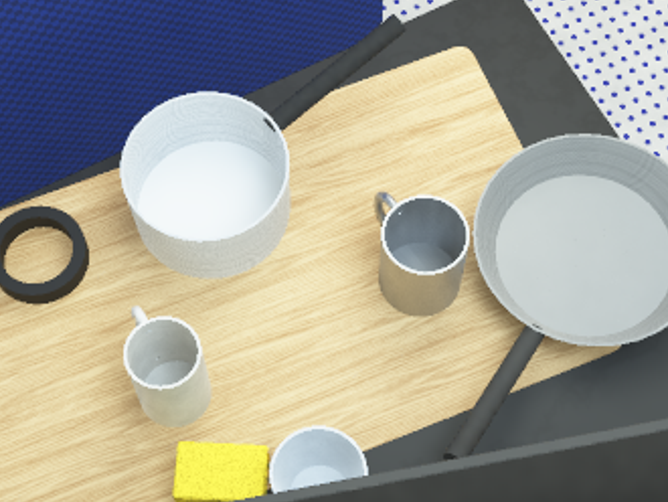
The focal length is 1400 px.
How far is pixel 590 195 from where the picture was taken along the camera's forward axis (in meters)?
1.497

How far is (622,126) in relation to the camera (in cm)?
226.8

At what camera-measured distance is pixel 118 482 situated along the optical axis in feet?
4.489

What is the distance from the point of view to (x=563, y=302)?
1.444m

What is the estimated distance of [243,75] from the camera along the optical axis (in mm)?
2095

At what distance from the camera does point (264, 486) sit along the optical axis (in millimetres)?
1330

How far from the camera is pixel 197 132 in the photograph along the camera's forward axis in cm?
150.7

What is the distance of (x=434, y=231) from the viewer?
1445mm
